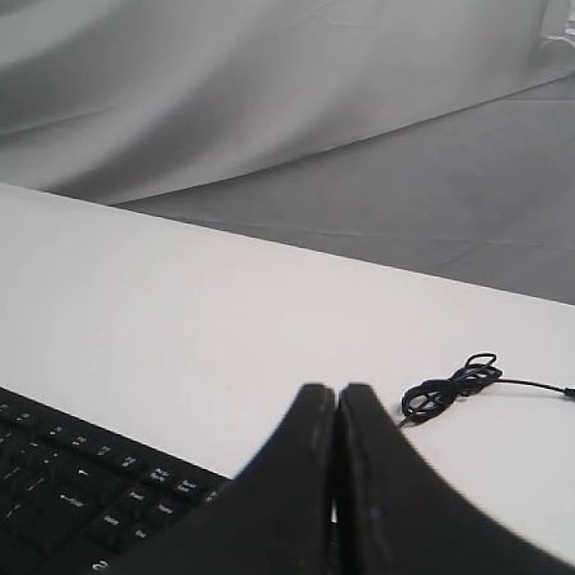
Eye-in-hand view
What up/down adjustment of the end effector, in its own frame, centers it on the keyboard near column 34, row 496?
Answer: Target offset 6.1 inches down.
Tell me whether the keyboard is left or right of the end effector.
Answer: Hmm, left.
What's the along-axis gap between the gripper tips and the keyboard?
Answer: 7.3 inches in the pointing direction.
